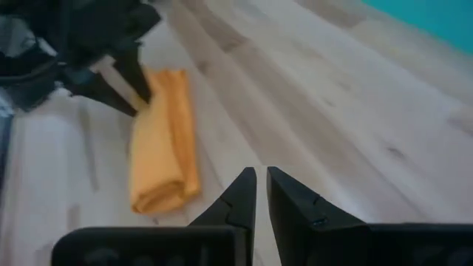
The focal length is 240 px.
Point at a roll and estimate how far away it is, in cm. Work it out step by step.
Pixel: (164, 140)
Opposite edges: (131, 141), (195, 141)
Apparent size = 195 − 131 = 64 px
Physical size ≈ 7.7 cm
Depth = focal length × physical size / apparent size = 240 × 7.7 / 64 = 28.9 cm
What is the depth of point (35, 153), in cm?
35.5
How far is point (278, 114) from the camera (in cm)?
26.2
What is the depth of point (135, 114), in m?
0.31
